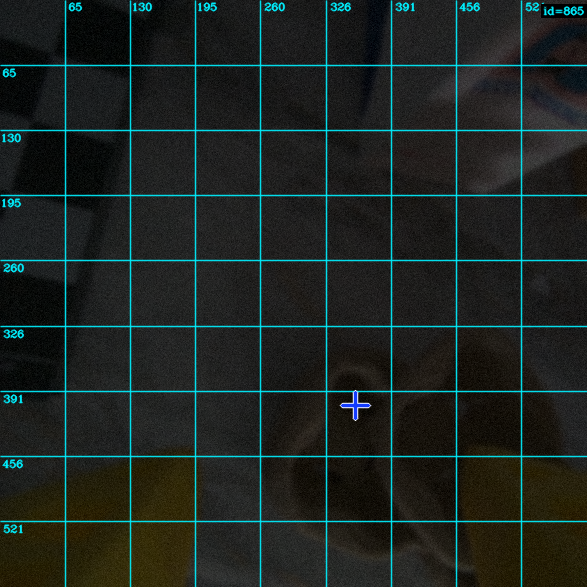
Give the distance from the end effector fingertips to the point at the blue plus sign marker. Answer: Something like 216 mm.
